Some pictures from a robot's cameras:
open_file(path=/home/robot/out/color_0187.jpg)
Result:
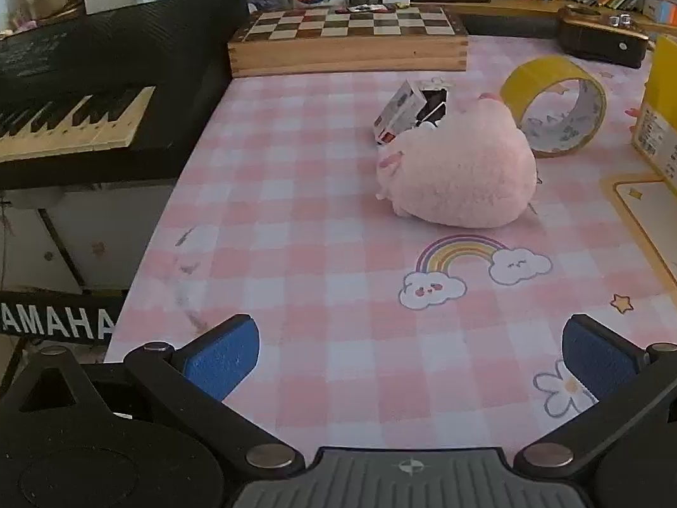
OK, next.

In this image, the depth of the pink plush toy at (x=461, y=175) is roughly 0.300 m.
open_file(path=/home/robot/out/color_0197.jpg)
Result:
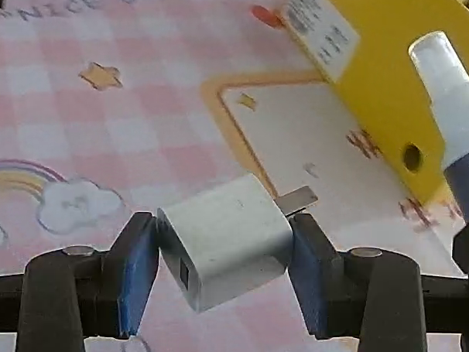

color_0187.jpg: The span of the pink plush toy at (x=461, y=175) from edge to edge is 0.103 m.
